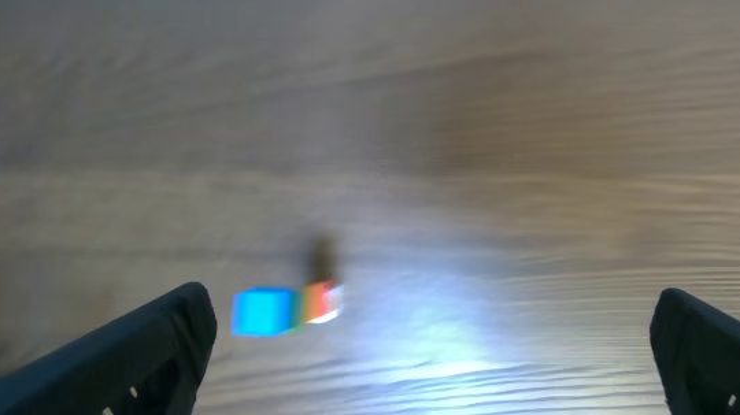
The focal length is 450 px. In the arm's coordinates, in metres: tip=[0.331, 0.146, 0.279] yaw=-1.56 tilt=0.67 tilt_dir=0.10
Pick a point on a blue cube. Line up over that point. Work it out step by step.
Blue cube: at (269, 304)
Spot straight below the gripper: (456, 266)
Gap right in the picture ≈ -0.113 m
Gap up in the picture ≈ -0.023 m
Picture right, in the arm's axes = (cos(yaw), sin(yaw)) = (cos(-1.56), sin(-1.56)) = (0.011, -1.000)
Picture up, in the arm's axes = (-sin(yaw), cos(yaw)) = (1.000, 0.011)
Move = gap right × picture right + gap up × picture up = -0.113 × (0.011, -1.000) + (-0.023) × (1.000, 0.011) = (-0.024, 0.113) m
Target = tip + move = (0.331, 0.146) + (-0.024, 0.113) = (0.307, 0.259) m
Length of the move = √((-0.024)² + 0.113²) = 0.116 m
Lined up before the move (within 0.02 m)? 0.116 ≥ 0.02, so no
